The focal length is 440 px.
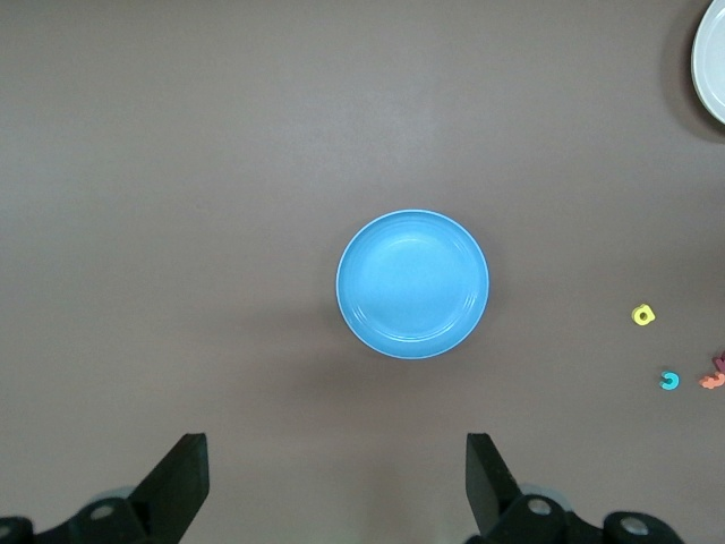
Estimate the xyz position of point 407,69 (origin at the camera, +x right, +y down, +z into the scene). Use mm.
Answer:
(52, -260, 548)

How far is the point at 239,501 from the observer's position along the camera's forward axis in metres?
0.654

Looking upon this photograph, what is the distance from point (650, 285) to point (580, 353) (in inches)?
5.11

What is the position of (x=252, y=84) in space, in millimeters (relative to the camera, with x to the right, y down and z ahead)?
(-145, -244, 555)

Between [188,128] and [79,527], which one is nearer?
[79,527]

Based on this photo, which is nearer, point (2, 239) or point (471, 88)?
point (471, 88)

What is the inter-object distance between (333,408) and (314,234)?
24.9 cm

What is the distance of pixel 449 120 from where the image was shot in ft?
1.830

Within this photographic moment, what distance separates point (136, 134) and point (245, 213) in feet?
0.566

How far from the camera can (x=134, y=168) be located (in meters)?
0.574

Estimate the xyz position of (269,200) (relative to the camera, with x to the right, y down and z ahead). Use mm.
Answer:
(-128, -101, 578)

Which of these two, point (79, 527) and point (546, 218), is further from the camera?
point (546, 218)

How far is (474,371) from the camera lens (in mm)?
612

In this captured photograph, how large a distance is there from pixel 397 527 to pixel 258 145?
58.3cm

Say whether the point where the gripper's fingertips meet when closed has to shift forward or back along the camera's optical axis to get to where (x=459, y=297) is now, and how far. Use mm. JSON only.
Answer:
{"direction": "forward", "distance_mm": 422}

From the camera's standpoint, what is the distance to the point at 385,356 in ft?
2.006

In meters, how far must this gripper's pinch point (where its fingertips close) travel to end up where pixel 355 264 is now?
0.420

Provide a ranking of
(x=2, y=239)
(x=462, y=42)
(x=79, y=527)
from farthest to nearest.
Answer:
(x=2, y=239) → (x=462, y=42) → (x=79, y=527)

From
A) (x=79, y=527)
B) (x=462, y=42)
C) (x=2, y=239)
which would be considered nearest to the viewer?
(x=79, y=527)

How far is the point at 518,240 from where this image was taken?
581 mm

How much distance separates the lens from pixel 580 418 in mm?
621

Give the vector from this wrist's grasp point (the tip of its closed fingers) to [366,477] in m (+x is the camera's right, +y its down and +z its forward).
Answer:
(0.011, 0.233, 0.479)

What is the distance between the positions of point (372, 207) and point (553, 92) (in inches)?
10.64

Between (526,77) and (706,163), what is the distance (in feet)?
0.851

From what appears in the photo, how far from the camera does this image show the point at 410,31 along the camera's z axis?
54.1 cm

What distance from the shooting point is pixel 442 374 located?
2.015ft

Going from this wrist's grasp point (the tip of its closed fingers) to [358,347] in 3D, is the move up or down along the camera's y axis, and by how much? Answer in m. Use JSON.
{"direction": "down", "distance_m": 0.035}
